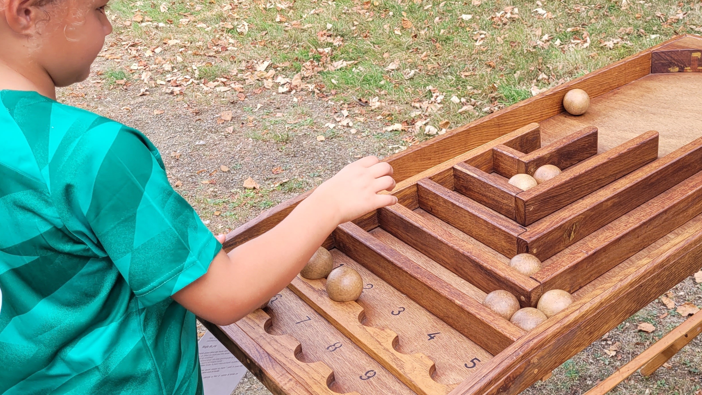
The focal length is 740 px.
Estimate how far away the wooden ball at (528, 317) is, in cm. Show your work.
Edge pixels: (509, 318), (547, 318)
True span ≈ 8.3 cm
Span in the image = 547 − 509 = 38 px
Distance from the camera = focal length × true span / span in the image = 740 × 8.3 / 38 = 161.6 cm
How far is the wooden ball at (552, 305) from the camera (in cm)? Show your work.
Edge pixels: (538, 310), (569, 293)
True span ≈ 8.0 cm
Span in the image = √((569 − 538)² + (310 − 293)²) = 35 px
Distance from the camera = focal length × true span / span in the image = 740 × 8.0 / 35 = 169.1 cm
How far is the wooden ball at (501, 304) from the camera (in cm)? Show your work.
Edge pixels: (488, 293), (516, 311)
True span ≈ 7.6 cm
Span in the image = √((516 − 488)² + (311 − 293)²) = 33 px
Distance from the camera = focal length × true span / span in the image = 740 × 7.6 / 33 = 170.4 cm
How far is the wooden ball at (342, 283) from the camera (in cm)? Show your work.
Edge pixels: (325, 283), (363, 283)
True span ≈ 8.7 cm
Span in the image = 363 − 325 = 38 px
Distance from the camera = focal length × true span / span in the image = 740 × 8.7 / 38 = 169.4 cm
